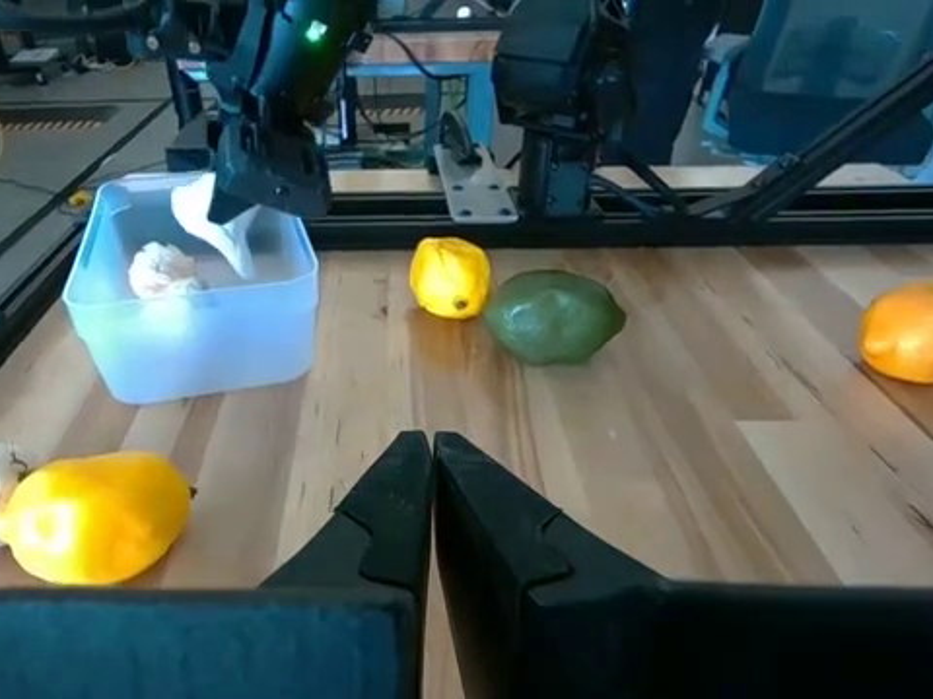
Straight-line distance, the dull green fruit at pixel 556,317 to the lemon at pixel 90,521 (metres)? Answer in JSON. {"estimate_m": 0.242}
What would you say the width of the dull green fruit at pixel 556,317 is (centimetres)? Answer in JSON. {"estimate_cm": 6.1}
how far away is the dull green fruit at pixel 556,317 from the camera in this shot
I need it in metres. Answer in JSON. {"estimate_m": 0.337}
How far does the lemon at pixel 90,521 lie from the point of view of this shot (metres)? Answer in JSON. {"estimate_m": 0.225}
